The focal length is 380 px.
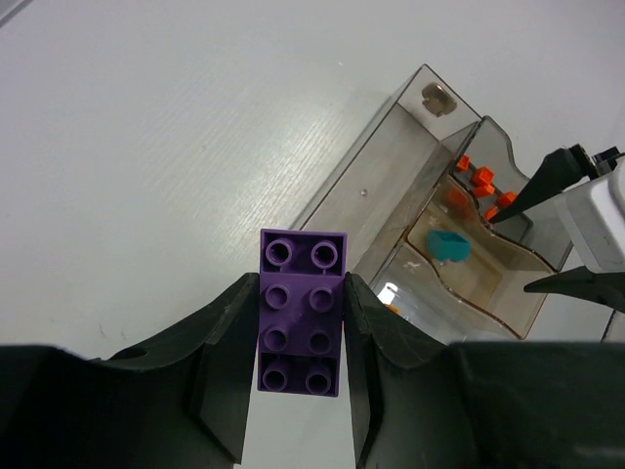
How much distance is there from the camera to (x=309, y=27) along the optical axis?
0.392 m

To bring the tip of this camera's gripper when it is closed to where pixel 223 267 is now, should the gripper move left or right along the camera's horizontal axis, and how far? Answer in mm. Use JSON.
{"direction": "left", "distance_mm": 77}

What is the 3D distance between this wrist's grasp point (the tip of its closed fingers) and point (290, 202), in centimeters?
22.7

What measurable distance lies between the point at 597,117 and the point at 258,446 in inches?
22.81

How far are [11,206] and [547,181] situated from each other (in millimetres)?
398

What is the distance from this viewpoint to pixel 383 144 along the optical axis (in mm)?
406

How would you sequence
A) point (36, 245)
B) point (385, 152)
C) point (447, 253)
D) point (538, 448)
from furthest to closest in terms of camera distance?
point (385, 152) > point (447, 253) > point (36, 245) > point (538, 448)

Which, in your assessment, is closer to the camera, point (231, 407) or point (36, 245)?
point (231, 407)

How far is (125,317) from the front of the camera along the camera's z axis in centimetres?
31.8

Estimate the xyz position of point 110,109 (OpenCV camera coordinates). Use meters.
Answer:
(-0.177, -0.112, 0.328)

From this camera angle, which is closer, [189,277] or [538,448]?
[538,448]

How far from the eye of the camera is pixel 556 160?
9.19 inches

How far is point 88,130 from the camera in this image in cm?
32.1

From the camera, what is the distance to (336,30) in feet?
1.315

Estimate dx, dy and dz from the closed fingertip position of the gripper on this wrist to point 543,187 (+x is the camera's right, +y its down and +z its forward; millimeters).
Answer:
(160, -52, 106)

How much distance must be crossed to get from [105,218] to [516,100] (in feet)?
1.562

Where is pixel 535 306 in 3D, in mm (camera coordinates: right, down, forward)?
(217, 65, 372)

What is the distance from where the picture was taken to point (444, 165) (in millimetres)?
363

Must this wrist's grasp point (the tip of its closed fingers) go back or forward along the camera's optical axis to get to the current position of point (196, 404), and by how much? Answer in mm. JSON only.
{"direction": "back", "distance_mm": 79}

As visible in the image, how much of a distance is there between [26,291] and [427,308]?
1.194 feet

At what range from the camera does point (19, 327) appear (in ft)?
0.965

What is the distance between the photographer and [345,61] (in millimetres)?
401

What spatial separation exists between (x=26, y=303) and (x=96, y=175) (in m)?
0.115

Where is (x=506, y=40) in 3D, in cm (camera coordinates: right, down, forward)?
(23.9, -24.9, 47.2)

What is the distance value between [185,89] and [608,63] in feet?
1.855

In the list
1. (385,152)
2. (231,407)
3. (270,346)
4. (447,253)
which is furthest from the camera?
(385,152)
